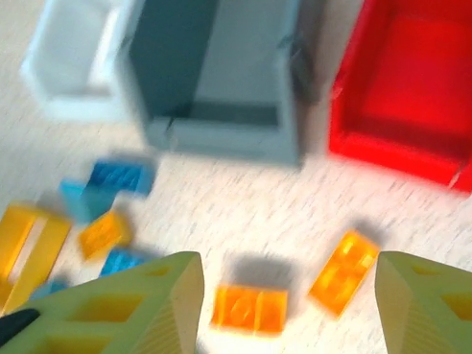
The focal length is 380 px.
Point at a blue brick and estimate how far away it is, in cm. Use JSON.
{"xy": [88, 202], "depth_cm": 37.4}
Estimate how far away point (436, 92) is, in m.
0.348
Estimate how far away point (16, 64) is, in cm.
52.2
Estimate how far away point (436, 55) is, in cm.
36.0
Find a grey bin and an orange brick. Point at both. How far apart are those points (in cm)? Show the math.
Grey bin: pixel (219, 44), depth ≈ 43.1 cm
Orange brick: pixel (351, 261), depth ≈ 30.4 cm
Difference across the image ≈ 24.2 cm
Depth difference = 43.1 − 30.4 = 12.7 cm
Distance = √(difference across the image² + depth difference²) = √(24.2² + 12.7²) = 27.3 cm
